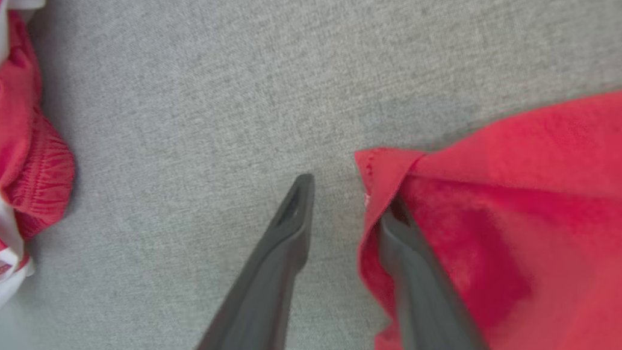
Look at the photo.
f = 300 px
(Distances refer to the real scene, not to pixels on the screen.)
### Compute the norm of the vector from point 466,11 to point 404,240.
Approximately 7.4 centimeters.

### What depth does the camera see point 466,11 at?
It's 8.7 centimeters away.

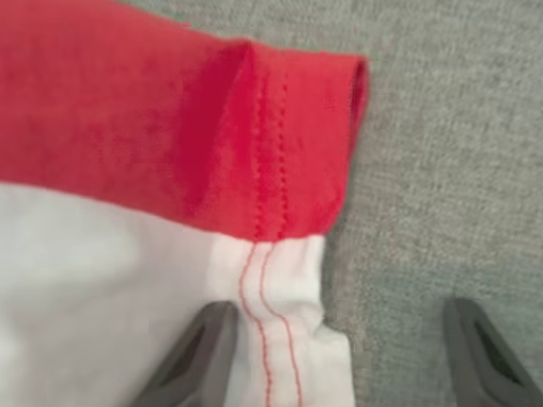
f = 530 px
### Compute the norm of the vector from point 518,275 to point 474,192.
Approximately 1.8 centimeters.

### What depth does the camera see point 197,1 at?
It's 12.1 centimeters away.

